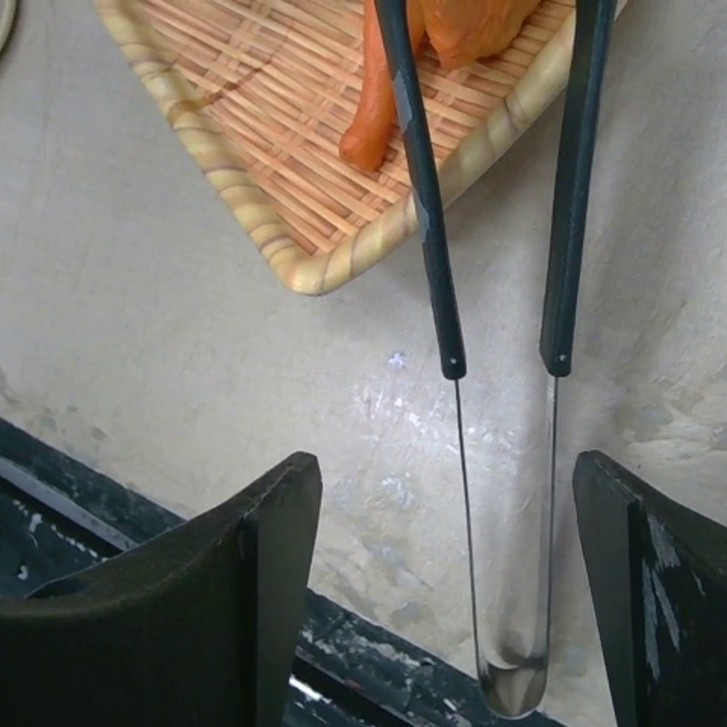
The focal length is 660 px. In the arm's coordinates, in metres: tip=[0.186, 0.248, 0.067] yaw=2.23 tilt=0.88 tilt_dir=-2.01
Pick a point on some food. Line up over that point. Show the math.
Food: at (468, 34)
Spot straight below the gripper: (539, 449)
Offset right in the image ≈ -0.002 m
Offset up in the image ≈ 0.107 m
Image right, in the arm's axes = (cos(yaw), sin(yaw)) = (cos(2.23), sin(2.23)) = (-0.612, 0.790)
Image up, in the arm's axes = (-sin(yaw), cos(yaw)) = (-0.790, -0.612)
Move = offset right * image right + offset up * image up = -0.002 * (-0.612, 0.790) + 0.107 * (-0.790, -0.612) = (-0.083, -0.067) m
Goal = tip + move = (0.186, 0.248) + (-0.083, -0.067) = (0.103, 0.181) m
Distance to move = sqrt((-0.083)^2 + (-0.067)^2) = 0.107 m
Lined up before moving (within 0.02 m)? 0.107 >= 0.02, so no
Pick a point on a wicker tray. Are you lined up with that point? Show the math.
Wicker tray: at (244, 64)
Spot straight below the gripper: (539, 449)
Offset right in the image ≈ -0.085 m
Offset up in the image ≈ 0.119 m
Image right, in the arm's axes = (cos(yaw), sin(yaw)) = (cos(2.23), sin(2.23)) = (-0.612, 0.790)
Image up, in the arm's axes = (-sin(yaw), cos(yaw)) = (-0.790, -0.612)
Move = offset right * image right + offset up * image up = -0.085 * (-0.612, 0.790) + 0.119 * (-0.790, -0.612) = (-0.042, -0.140) m
Goal = tip + move = (0.186, 0.248) + (-0.042, -0.140) = (0.144, 0.108) m
Distance to move = sqrt((-0.042)^2 + (-0.140)^2) = 0.146 m
Lined up (within 0.02 m)? 0.146 >= 0.02, so no
